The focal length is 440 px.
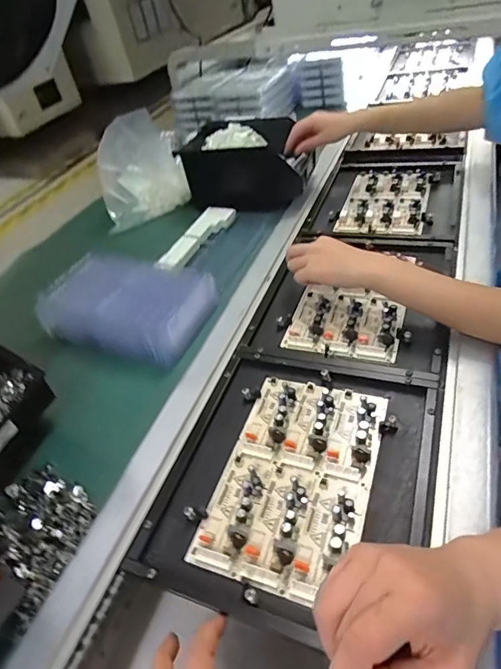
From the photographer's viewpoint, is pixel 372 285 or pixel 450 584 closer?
pixel 450 584

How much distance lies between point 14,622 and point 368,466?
328mm

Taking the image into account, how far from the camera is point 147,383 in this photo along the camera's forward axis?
0.53 metres

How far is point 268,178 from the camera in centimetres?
75.5

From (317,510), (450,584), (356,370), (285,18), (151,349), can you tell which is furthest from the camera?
(285,18)

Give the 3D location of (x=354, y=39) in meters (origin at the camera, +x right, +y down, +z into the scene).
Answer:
(0.251, -0.710, 1.059)

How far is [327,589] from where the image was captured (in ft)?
0.89

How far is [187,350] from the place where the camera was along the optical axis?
556 mm

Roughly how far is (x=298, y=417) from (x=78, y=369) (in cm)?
29.5

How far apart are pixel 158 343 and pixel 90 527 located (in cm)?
21.5

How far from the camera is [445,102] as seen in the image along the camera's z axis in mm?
696

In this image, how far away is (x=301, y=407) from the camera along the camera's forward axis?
0.47m

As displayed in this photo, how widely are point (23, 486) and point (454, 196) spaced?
29.61 inches

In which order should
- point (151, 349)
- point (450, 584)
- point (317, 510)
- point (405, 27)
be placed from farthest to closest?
point (405, 27), point (151, 349), point (317, 510), point (450, 584)

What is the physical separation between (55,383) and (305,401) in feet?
1.06

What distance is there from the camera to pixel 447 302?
18.82 inches

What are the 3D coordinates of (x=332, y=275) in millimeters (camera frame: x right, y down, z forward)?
(99, -71, 527)

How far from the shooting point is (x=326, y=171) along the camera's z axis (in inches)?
33.19

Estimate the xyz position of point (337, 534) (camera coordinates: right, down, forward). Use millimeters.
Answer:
(71, 163, 359)

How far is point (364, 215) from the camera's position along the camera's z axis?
0.72m

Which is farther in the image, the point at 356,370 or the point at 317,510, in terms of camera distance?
the point at 356,370

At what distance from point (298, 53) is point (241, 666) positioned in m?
1.21

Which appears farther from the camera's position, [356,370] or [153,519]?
[356,370]
